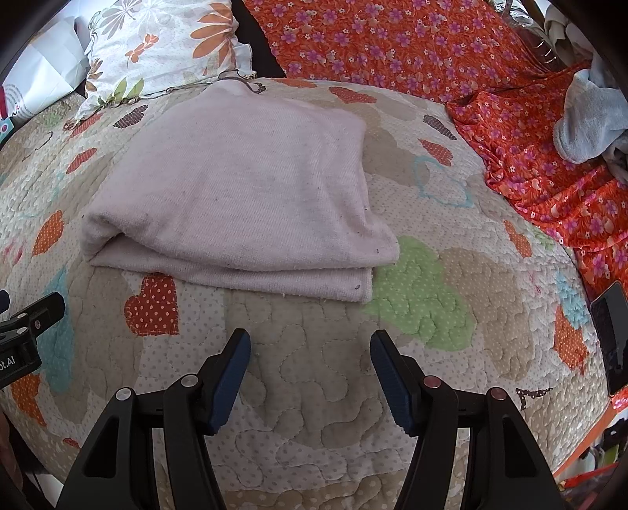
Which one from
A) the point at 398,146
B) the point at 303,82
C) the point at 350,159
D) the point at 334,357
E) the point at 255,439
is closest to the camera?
the point at 255,439

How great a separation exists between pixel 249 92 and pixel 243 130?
0.154 m

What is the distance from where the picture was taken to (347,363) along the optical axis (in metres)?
0.124

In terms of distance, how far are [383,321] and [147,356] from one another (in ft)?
0.463

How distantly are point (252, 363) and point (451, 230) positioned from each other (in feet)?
0.690

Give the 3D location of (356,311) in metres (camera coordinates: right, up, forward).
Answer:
(0.028, -0.026, 0.141)

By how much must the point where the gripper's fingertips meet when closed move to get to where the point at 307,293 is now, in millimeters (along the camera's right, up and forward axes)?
(-2, 23, 7)

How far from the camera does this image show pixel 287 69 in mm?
405

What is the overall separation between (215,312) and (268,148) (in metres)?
0.112

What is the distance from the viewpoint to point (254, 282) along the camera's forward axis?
134mm

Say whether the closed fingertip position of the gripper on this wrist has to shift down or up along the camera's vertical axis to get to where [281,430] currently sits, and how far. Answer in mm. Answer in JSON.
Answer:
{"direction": "down", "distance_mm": 44}

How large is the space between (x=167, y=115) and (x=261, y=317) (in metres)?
0.202

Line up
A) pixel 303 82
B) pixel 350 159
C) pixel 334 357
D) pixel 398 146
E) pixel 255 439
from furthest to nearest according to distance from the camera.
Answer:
1. pixel 303 82
2. pixel 398 146
3. pixel 350 159
4. pixel 334 357
5. pixel 255 439

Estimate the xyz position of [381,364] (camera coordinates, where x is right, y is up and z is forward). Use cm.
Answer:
(3.2, -4.3, 9.9)

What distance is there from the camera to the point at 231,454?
0.088m

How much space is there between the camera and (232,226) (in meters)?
0.127

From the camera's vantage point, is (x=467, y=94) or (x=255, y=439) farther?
(x=467, y=94)

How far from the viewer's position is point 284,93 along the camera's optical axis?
0.311 meters

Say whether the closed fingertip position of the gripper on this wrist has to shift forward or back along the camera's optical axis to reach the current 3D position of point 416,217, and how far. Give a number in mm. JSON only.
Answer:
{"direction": "forward", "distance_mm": 75}

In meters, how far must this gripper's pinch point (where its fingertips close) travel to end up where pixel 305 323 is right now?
0.008

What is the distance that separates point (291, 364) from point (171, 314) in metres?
0.076

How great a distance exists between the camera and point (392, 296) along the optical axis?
0.151 m

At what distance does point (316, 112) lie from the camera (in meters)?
0.174

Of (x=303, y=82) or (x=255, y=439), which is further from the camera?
(x=303, y=82)

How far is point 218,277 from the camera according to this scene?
0.439 ft

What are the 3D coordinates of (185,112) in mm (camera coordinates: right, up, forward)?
(-109, 138, 156)

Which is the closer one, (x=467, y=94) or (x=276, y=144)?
(x=276, y=144)
